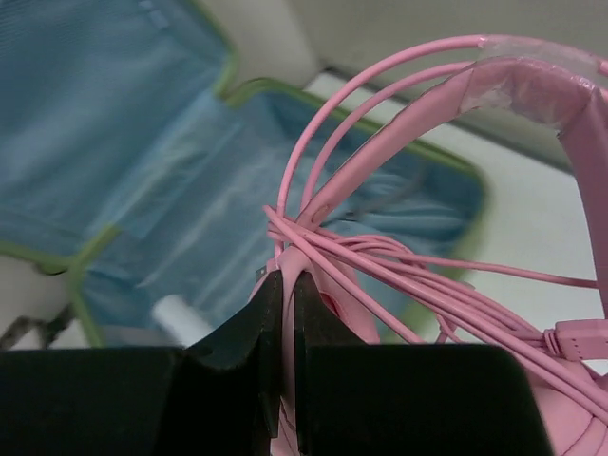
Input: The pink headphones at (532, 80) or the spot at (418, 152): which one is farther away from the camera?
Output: The spot at (418, 152)
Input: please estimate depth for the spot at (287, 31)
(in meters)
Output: 0.642 m
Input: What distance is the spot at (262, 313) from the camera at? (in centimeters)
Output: 9.9 cm
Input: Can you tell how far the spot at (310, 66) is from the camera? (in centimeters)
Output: 70.6 cm
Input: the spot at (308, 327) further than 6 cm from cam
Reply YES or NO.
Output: YES
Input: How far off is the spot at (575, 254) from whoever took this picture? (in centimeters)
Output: 39.8 cm
